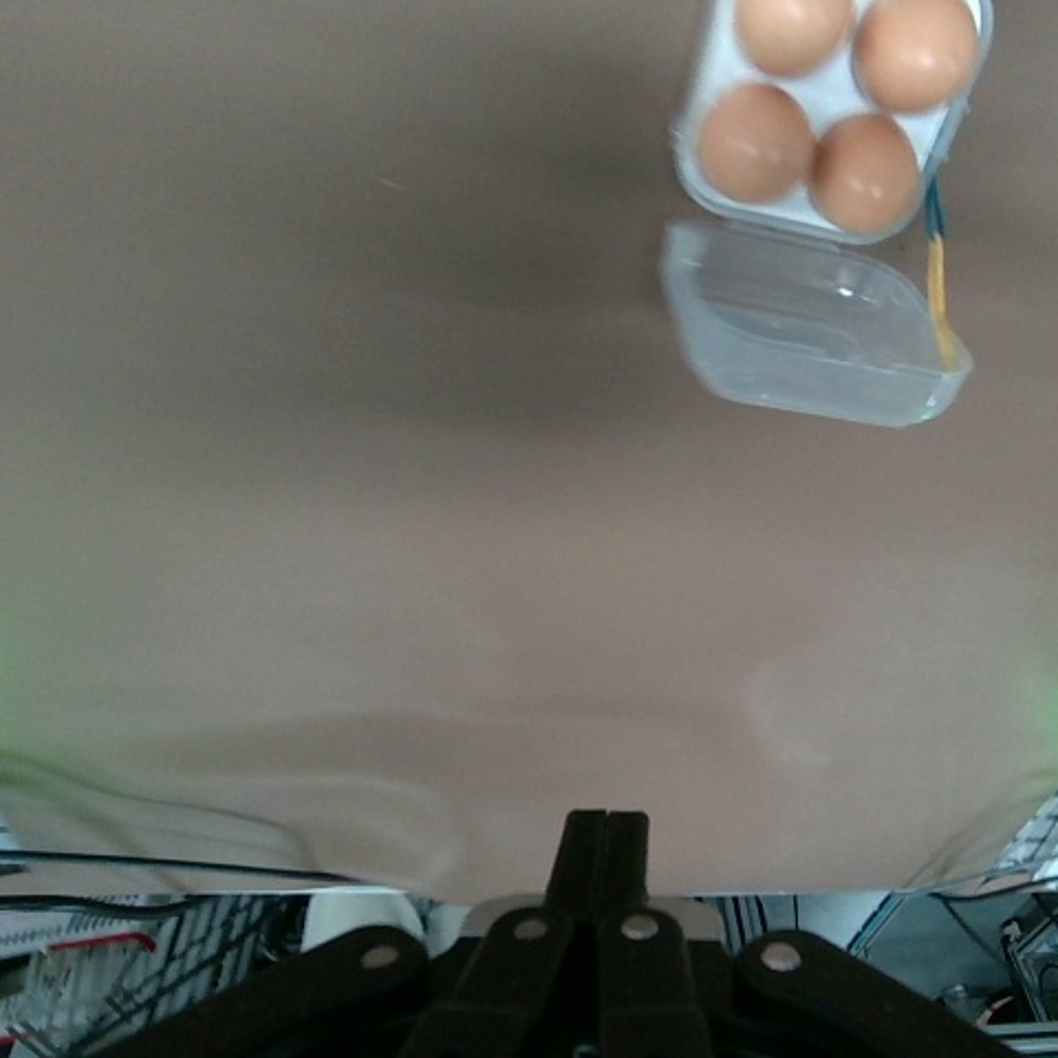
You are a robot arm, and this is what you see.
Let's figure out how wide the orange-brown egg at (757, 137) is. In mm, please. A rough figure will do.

44 mm.

